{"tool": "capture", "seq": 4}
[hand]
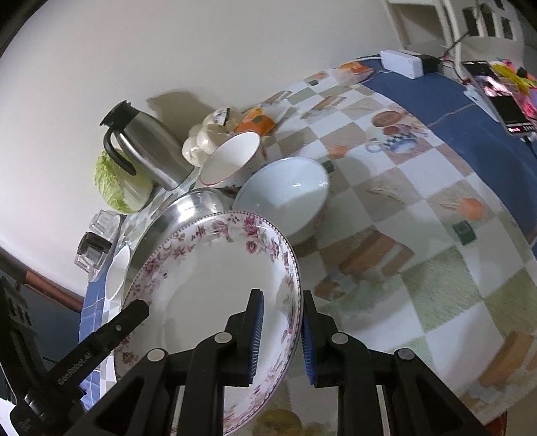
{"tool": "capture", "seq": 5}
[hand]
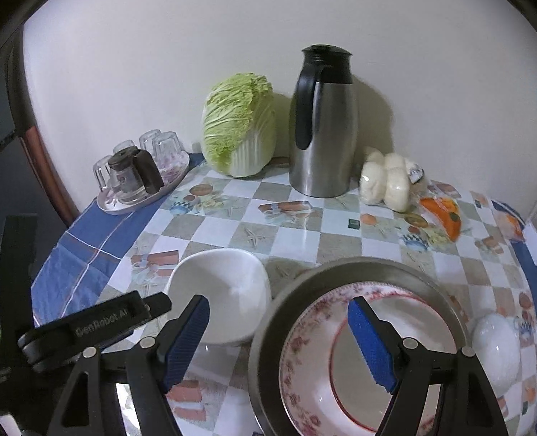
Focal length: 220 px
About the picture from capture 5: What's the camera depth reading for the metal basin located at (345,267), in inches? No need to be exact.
9 in
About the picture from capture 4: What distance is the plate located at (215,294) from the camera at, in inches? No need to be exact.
7 in
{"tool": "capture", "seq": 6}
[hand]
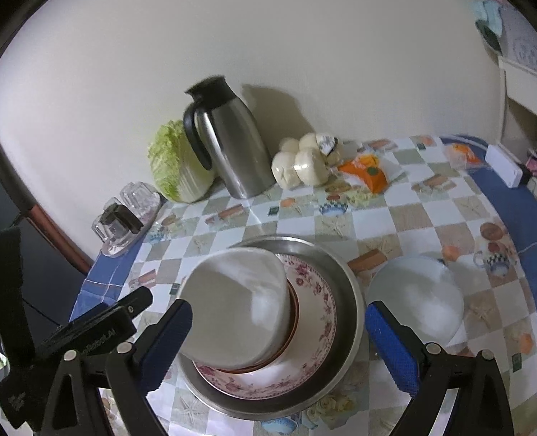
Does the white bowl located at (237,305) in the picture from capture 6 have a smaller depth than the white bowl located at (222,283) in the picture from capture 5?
yep
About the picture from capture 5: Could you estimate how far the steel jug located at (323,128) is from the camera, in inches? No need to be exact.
13 in
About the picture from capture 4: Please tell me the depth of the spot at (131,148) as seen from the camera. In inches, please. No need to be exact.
18 in
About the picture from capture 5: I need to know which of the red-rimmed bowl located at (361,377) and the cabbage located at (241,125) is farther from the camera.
the cabbage
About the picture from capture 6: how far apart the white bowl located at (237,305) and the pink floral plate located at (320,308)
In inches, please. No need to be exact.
4 in
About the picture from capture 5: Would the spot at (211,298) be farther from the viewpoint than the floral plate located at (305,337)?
yep
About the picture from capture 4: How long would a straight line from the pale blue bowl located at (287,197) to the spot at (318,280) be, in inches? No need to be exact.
4 in
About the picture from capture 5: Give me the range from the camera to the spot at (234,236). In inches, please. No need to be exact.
14 in
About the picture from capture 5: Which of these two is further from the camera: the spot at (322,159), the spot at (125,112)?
the spot at (125,112)
